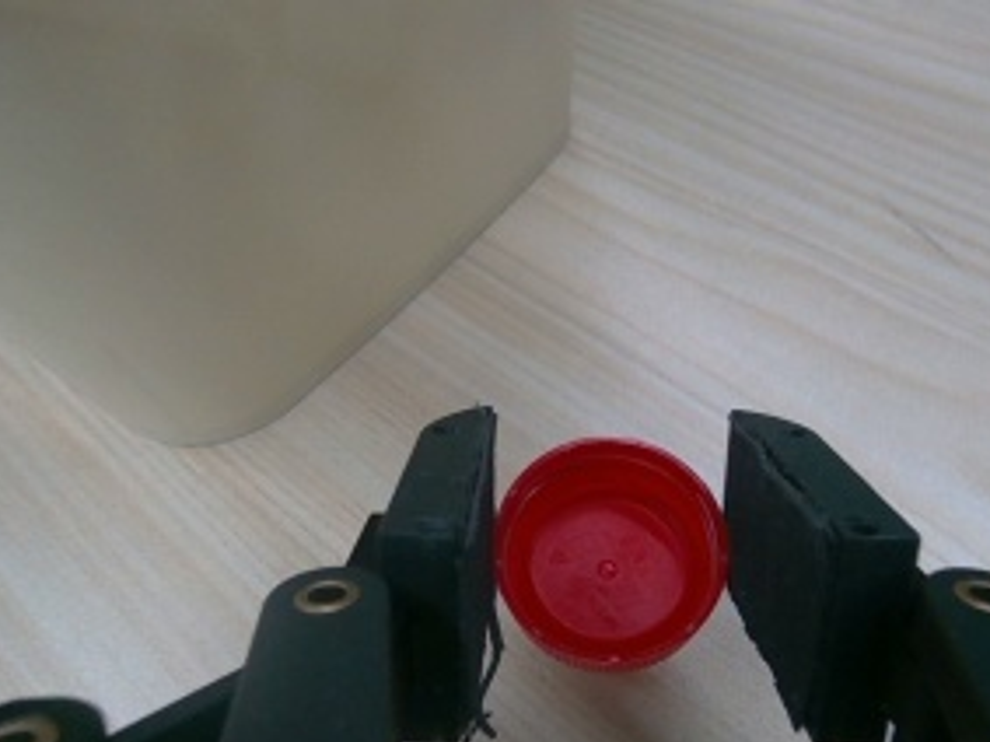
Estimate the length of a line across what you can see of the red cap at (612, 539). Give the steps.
True size: about 2.8 cm
Edge pixels: (612, 439), (612, 666)
Size in the image = 666 - 439 = 227 px
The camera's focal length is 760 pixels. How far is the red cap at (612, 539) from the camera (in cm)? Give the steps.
Distance from the camera = focal length * true size / size in the image = 760 * 2.8 / 227 = 9.4 cm
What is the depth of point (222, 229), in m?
0.119
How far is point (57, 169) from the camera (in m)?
0.098
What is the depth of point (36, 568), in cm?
14.3
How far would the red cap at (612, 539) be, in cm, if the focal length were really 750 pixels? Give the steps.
Distance from the camera = focal length * true size / size in the image = 750 * 2.8 / 227 = 9.3 cm
